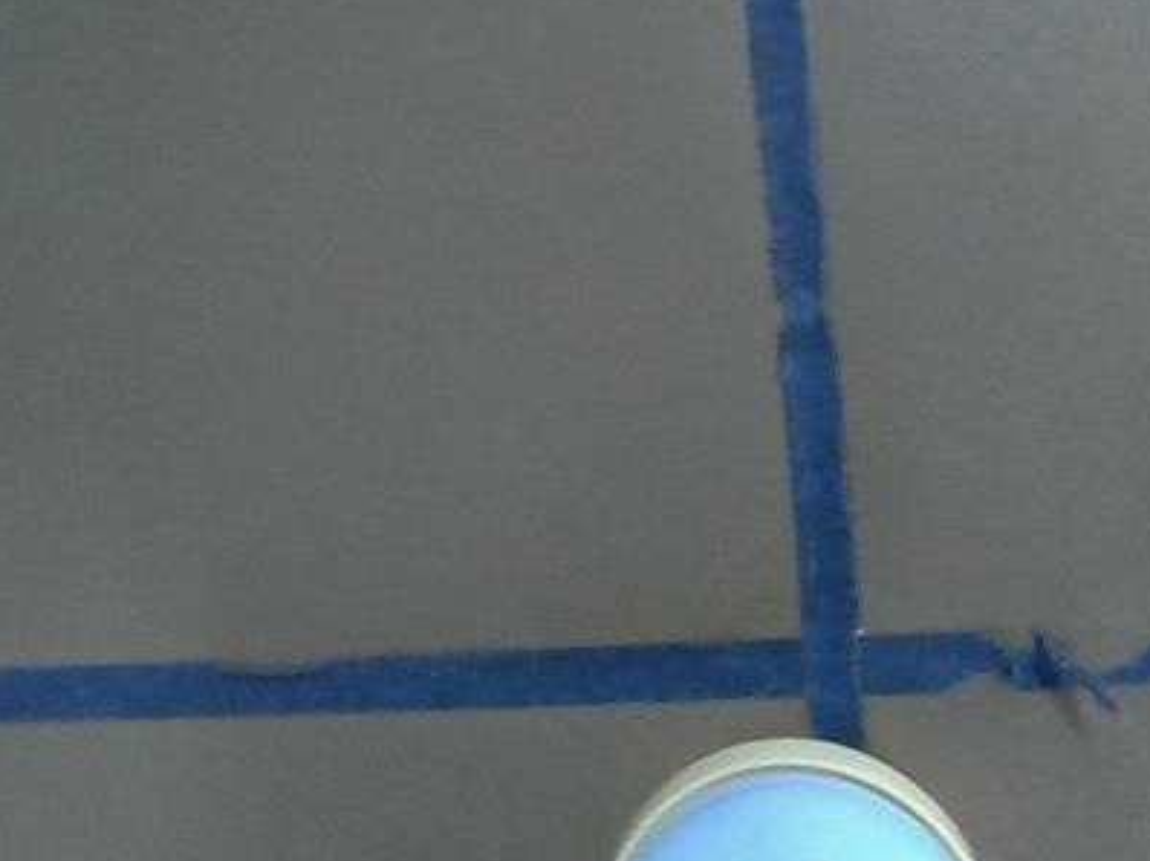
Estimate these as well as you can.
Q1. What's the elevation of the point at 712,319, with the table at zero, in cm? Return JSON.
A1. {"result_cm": 0}

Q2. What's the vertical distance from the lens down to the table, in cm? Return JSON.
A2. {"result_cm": 23}

